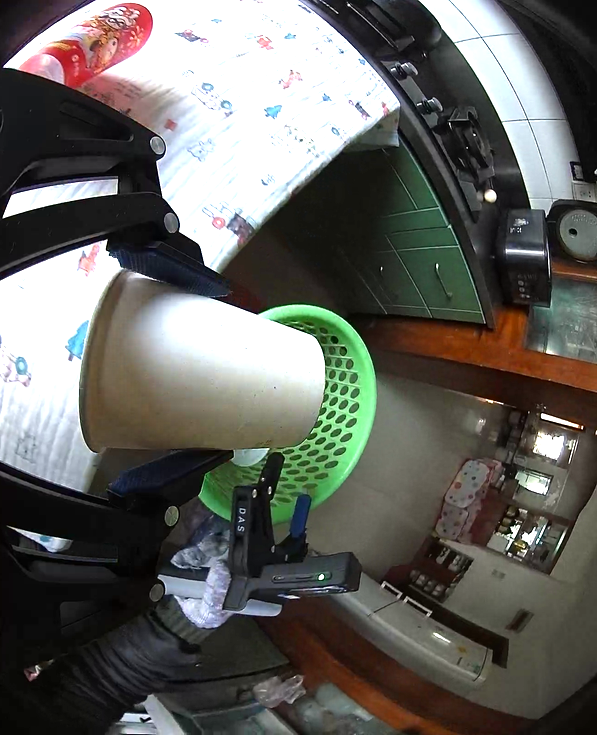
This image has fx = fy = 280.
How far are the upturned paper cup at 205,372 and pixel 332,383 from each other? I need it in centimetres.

My estimate is 36.2 cm.

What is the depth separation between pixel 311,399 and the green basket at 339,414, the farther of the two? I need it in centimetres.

Approximately 32.1 cm.

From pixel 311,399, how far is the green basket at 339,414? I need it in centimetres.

About 33.1 cm apart.

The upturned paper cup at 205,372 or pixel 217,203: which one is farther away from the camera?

Pixel 217,203, by depth.

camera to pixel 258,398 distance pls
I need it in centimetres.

10.0 cm, roughly.

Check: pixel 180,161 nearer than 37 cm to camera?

Yes

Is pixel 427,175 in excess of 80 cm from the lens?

No

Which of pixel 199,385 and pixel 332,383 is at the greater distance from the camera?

Probably pixel 332,383.

